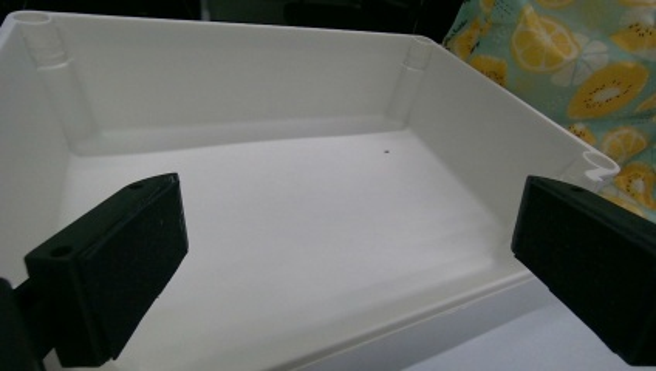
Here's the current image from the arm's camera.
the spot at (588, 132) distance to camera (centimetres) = 27.2
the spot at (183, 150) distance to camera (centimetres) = 24.4
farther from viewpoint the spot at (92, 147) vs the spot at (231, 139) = spot at (231, 139)
